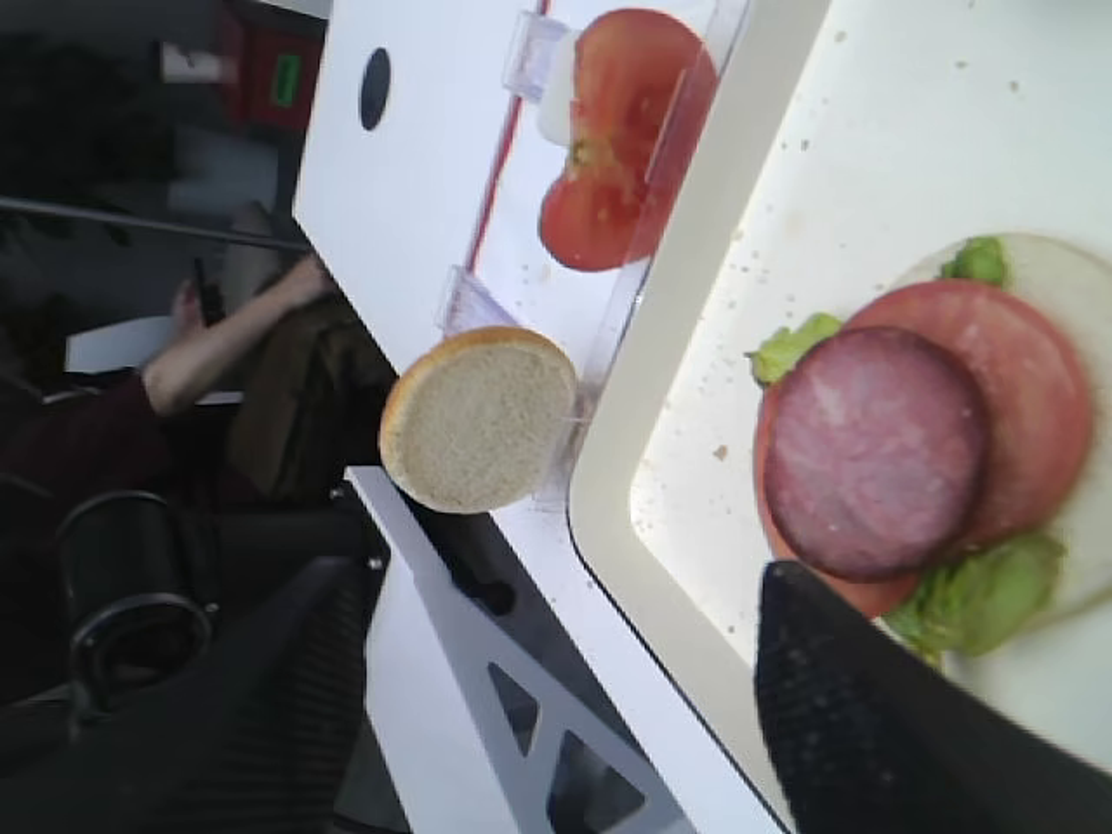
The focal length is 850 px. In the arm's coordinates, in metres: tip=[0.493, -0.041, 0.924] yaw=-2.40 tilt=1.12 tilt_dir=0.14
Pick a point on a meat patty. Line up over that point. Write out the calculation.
Meat patty: at (878, 450)
Going straight down, the gripper lands at: (1083, 593)
Gap right in the picture ≈ -0.025 m
Gap up in the picture ≈ 0.032 m
Picture right, in the arm's axes = (cos(yaw), sin(yaw)) = (cos(-2.40), sin(-2.40)) = (-0.737, -0.675)
Picture up, in the arm's axes = (-sin(yaw), cos(yaw)) = (0.675, -0.737)
Move = gap right · picture right + gap up · picture up = -0.025 · (-0.737, -0.675) + 0.032 · (0.675, -0.737) = (0.040, -0.007) m
Target = tip + move = (0.493, -0.041) + (0.040, -0.007) = (0.533, -0.048) m
Distance to move = √(0.040² + (-0.007)²) = 0.041 m
Lined up to begin with (within 0.02 m)? 0.041 ≥ 0.02, so no
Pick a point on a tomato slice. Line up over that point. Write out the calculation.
Tomato slice: at (1029, 372)
Going straight down, the gripper lands at: (1083, 593)
Gap right in the picture ≈ 0.001 m
Gap up in the picture ≈ 0.048 m
Picture right, in the arm's axes = (cos(yaw), sin(yaw)) = (cos(-2.40), sin(-2.40)) = (-0.737, -0.675)
Picture up, in the arm's axes = (-sin(yaw), cos(yaw)) = (0.675, -0.737)
Move = gap right · picture right + gap up · picture up = 0.001 · (-0.737, -0.675) + 0.048 · (0.675, -0.737) = (0.032, -0.036) m
Target = tip + move = (0.493, -0.041) + (0.032, -0.036) = (0.525, -0.077) m
Distance to move = √(0.032² + (-0.036)²) = 0.048 m
Lined up to begin with (within 0.02 m)? 0.048 ≥ 0.02, so no
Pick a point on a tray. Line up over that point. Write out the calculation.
Tray: at (947, 120)
Going straight down, the gripper lands at: (1083, 593)
Gap right in the picture ≈ -0.027 m
Gap up in the picture ≈ 0.124 m
Picture right, in the arm's axes = (cos(yaw), sin(yaw)) = (cos(-2.40), sin(-2.40)) = (-0.737, -0.675)
Picture up, in the arm's axes = (-sin(yaw), cos(yaw)) = (0.675, -0.737)
Move = gap right · picture right + gap up · picture up = -0.027 · (-0.737, -0.675) + 0.124 · (0.675, -0.737) = (0.104, -0.073) m
Target = tip + move = (0.493, -0.041) + (0.104, -0.073) = (0.597, -0.114) m
Distance to move = √(0.104² + (-0.073)²) = 0.127 m
Lined up to begin with (within 0.02 m)? 0.127 ≥ 0.02, so no
